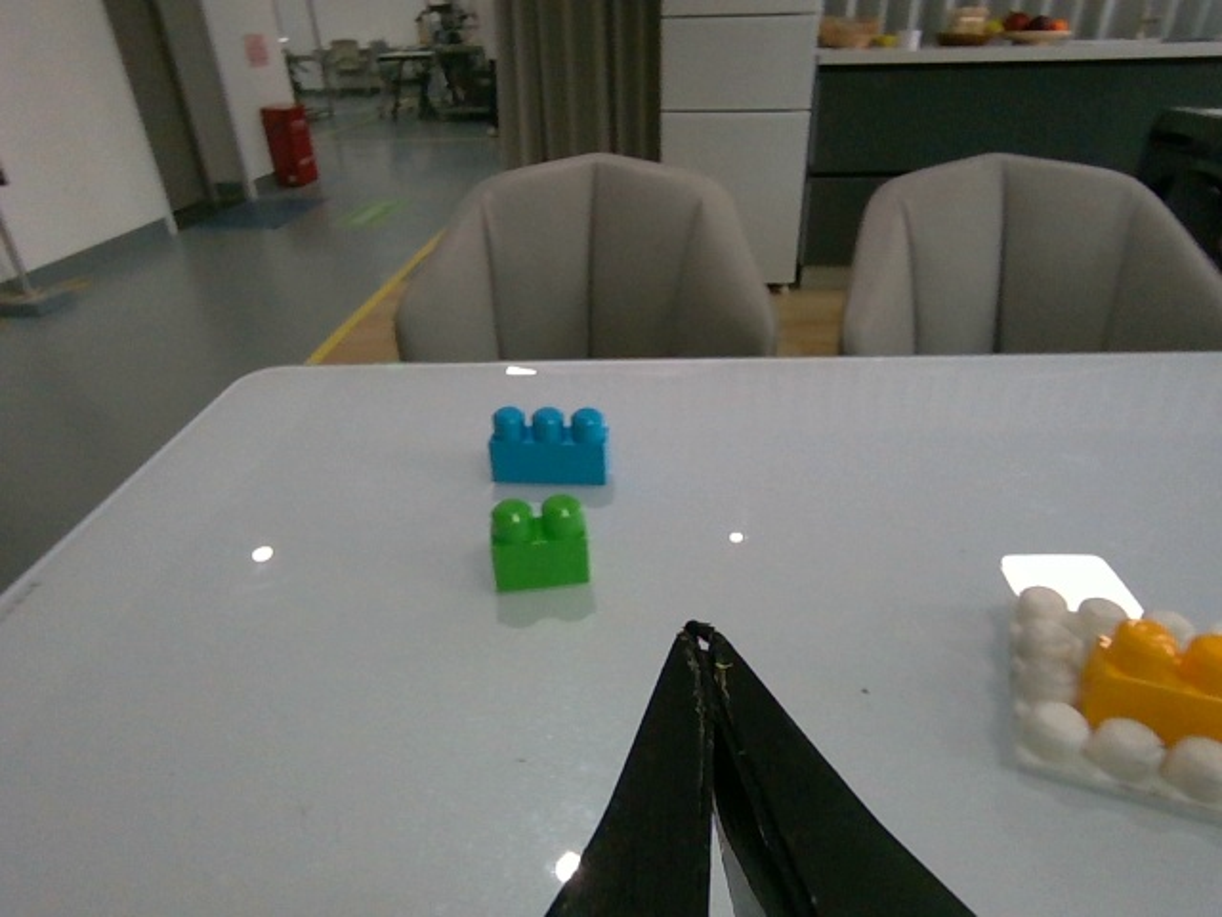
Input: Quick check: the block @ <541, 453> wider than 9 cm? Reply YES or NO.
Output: NO.
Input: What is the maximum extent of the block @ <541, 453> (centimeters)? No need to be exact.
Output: 9 cm.
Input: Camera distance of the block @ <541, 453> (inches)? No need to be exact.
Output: 24 in.
